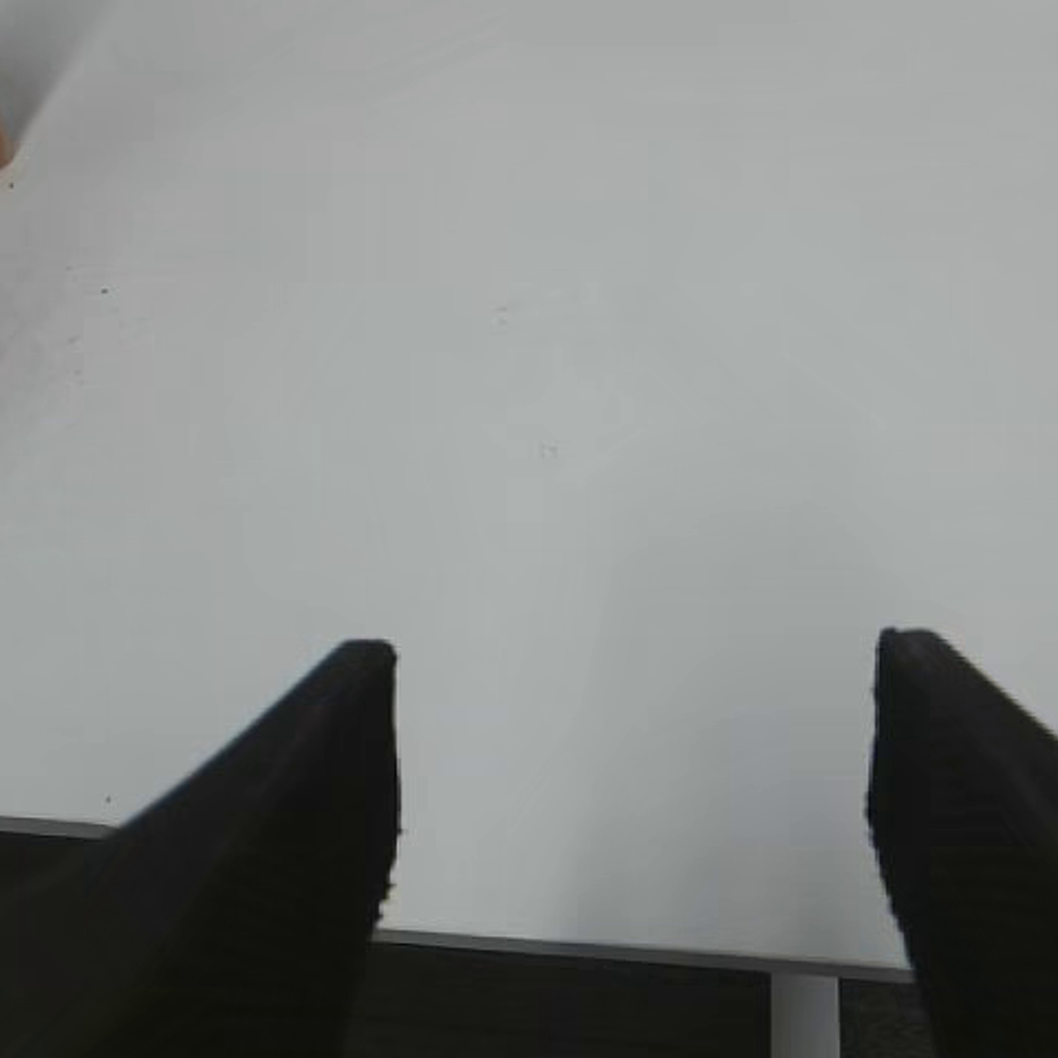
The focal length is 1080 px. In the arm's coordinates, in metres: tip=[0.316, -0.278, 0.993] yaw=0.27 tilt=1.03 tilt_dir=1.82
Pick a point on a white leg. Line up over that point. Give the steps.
White leg: at (803, 1001)
Where the gripper would land: (600, 1035)
Offset right in the picture ≈ 0.064 m
Offset up in the picture ≈ 0.013 m
Picture right, in the arm's axes = (cos(yaw), sin(yaw)) = (cos(0.27), sin(0.27)) = (0.964, 0.267)
Picture up, in the arm's axes = (-sin(yaw), cos(yaw)) = (-0.267, 0.964)
Move = offset right · picture right + offset up · picture up = 0.064 · (0.964, 0.267) + 0.013 · (-0.267, 0.964) = (0.058, 0.030) m
New position = tip + move = (0.316, -0.278) + (0.058, 0.030) = (0.374, -0.248) m
Length of the move = √(0.058² + 0.030²) = 0.065 m
Lined up to begin with (within 0.02 m)? 0.065 ≥ 0.02, so no
